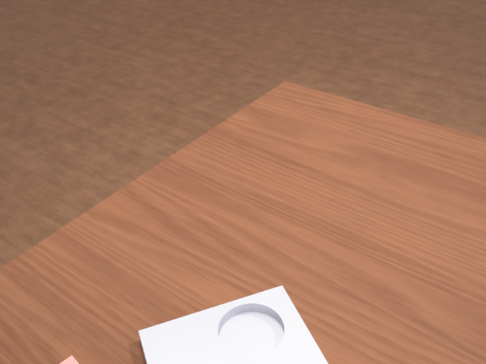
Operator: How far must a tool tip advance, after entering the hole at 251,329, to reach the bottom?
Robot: about 8 millimeters
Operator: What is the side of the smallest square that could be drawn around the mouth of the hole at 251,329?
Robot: about 43 millimeters
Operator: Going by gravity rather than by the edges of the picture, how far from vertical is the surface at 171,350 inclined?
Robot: about 90 deg
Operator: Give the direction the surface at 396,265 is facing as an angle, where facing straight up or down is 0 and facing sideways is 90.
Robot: about 0 deg
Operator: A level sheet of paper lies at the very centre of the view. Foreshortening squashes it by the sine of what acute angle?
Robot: about 36 deg
